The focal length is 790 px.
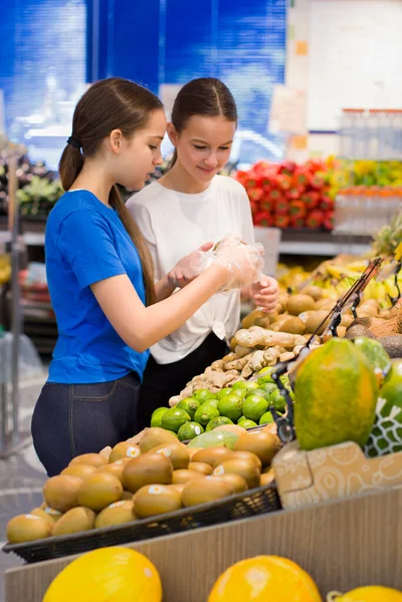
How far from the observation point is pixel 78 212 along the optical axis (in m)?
1.92

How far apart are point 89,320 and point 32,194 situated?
512 centimetres

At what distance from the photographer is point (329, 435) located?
112cm

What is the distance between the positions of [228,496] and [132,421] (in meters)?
1.05

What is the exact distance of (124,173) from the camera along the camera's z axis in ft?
6.70

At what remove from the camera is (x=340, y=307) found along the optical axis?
181 centimetres

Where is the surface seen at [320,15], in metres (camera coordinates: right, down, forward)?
(1.35, -3.23, 8.95)

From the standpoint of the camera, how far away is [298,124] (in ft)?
20.0

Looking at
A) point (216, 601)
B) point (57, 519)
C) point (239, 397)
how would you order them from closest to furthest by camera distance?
point (216, 601) < point (57, 519) < point (239, 397)

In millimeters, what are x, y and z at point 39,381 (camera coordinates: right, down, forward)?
(-1338, 671, 6570)

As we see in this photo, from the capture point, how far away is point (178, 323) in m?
1.92

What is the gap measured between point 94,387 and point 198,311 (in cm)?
61

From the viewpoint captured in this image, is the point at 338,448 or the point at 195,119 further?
the point at 195,119

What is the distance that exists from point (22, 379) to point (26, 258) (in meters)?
1.08

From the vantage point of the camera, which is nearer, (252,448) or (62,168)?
(252,448)

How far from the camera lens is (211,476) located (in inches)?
48.8

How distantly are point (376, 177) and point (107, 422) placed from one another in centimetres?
432

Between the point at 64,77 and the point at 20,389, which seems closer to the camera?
the point at 20,389

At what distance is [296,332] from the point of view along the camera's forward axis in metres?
2.44

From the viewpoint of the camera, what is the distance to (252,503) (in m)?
1.17

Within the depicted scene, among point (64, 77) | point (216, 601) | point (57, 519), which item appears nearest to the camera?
point (216, 601)

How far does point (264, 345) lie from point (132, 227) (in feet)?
1.71

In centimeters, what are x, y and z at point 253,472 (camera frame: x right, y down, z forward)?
(8, 27, 123)
